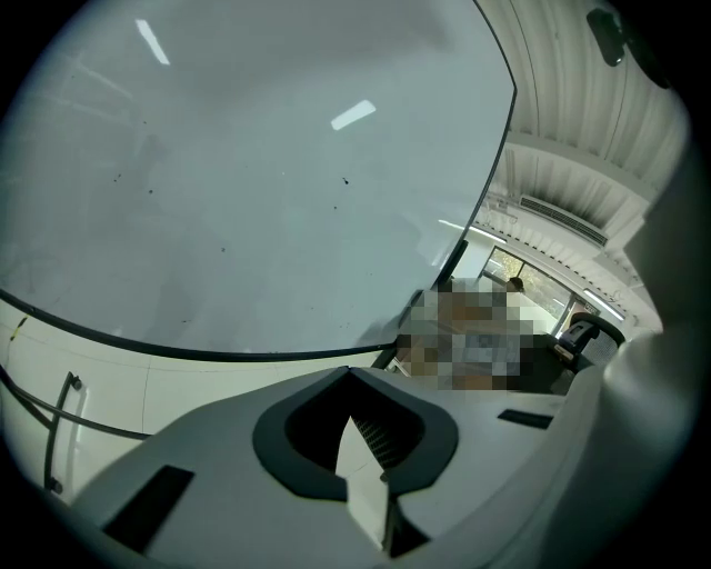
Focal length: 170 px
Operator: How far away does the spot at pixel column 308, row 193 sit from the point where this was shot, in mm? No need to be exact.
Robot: 160 mm.
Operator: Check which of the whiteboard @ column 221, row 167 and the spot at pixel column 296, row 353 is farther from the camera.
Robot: The spot at pixel column 296, row 353.
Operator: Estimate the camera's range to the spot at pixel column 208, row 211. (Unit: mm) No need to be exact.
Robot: 121 mm.
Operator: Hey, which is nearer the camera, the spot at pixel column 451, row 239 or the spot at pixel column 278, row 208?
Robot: The spot at pixel column 278, row 208.
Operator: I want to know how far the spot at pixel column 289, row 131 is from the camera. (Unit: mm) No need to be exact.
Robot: 120 mm.
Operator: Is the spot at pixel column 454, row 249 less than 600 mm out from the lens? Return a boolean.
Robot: True
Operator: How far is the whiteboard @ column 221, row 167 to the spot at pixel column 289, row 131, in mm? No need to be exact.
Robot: 69 mm.
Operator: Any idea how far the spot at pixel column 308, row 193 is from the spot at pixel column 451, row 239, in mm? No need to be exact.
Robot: 313 mm.
